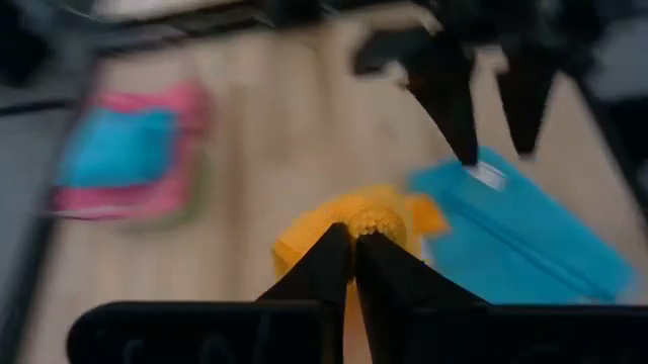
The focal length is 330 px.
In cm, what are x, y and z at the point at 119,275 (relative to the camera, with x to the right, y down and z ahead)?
(-26.3, 11.5, 41.4)

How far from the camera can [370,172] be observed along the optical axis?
42.2 centimetres

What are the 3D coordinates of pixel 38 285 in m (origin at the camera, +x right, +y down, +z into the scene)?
(-0.375, 0.131, 0.423)

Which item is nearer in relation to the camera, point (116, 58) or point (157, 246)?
point (157, 246)

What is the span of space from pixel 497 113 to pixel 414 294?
0.439m

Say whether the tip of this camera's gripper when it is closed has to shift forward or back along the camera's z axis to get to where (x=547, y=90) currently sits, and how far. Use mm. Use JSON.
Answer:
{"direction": "forward", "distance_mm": 111}

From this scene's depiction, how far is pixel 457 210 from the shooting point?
0.372 meters

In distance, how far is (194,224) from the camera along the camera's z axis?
0.427 meters

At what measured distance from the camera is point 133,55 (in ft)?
1.917

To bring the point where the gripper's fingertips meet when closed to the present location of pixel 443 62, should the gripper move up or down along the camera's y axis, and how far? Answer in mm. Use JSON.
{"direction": "up", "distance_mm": 95}

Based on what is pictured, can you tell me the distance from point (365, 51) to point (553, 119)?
1.110 feet

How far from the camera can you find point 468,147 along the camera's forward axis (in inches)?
8.86

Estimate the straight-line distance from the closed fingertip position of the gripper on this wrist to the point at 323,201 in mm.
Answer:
306

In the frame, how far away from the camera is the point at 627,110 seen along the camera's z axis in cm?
40.6

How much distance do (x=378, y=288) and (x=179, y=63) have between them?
1.955 feet

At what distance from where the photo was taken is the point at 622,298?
31.4cm

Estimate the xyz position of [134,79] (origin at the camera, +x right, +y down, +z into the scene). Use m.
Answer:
(-0.331, -0.183, 0.559)

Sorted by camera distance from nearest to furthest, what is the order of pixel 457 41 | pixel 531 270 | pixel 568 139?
pixel 457 41
pixel 531 270
pixel 568 139

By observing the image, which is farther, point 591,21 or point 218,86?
point 218,86

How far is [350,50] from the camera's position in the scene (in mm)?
513

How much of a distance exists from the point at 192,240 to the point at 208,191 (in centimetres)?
6.8

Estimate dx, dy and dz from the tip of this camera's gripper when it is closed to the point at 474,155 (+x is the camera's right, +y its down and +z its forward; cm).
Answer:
(9.1, -4.0, 11.5)

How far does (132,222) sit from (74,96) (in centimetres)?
28.8

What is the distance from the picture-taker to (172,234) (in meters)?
0.427

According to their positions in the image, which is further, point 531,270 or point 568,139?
point 568,139

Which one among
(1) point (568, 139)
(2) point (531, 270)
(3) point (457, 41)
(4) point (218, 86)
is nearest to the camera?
(3) point (457, 41)

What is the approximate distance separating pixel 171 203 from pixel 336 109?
251mm
